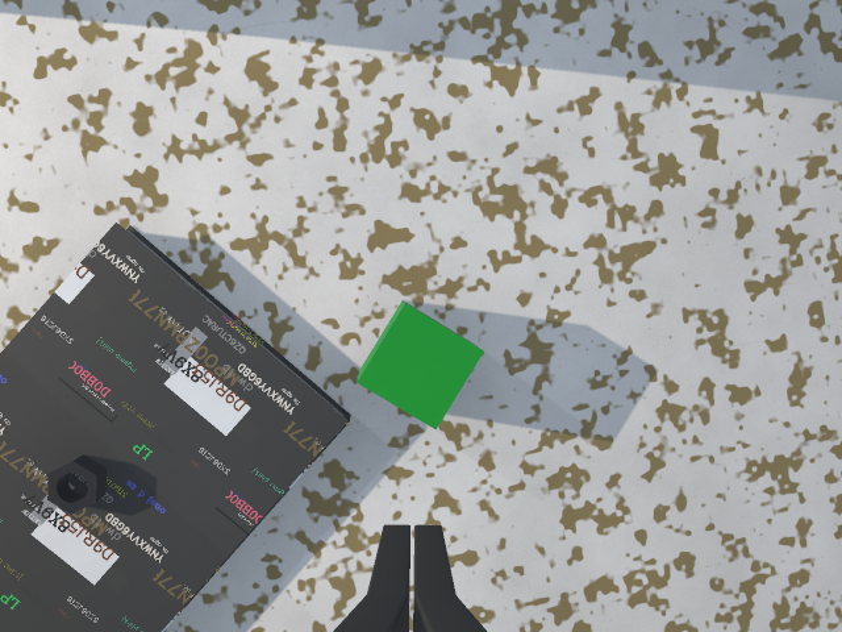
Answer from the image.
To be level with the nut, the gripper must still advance one hundred four millimetres.
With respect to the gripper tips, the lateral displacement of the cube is two millimetres to the right.
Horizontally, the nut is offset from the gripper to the left.
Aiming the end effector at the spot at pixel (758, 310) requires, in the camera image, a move up.
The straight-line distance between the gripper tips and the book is one hundred fifty-nine millimetres.
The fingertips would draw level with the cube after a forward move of one hundred four millimetres.
